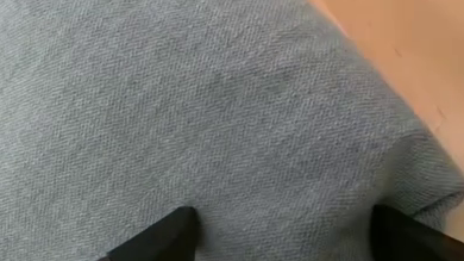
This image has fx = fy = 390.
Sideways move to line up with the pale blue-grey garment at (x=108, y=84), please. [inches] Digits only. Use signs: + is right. -2.2
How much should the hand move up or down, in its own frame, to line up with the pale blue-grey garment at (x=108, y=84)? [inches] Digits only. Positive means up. 1.4
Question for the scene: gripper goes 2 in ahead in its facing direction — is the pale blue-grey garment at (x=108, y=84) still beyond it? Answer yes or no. no
